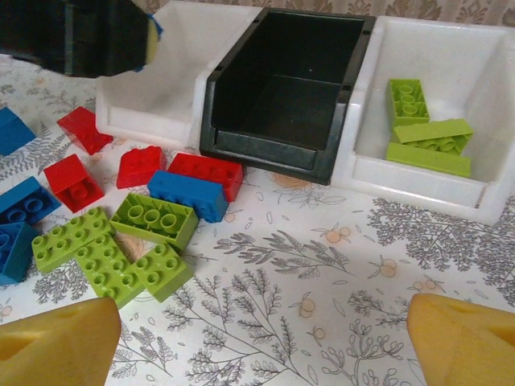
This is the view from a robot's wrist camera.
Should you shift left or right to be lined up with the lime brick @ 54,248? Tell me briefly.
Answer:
Left for the lime brick @ 54,248.
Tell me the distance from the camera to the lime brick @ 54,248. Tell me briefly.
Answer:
Roughly 0.263 m from the viewpoint.
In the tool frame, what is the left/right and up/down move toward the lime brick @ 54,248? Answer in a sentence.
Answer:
Move the gripper 0.174 m left and 0.083 m down.
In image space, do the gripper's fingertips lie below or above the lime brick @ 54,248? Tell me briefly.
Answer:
The gripper's fingertips appear below the lime brick @ 54,248 in the camera image.
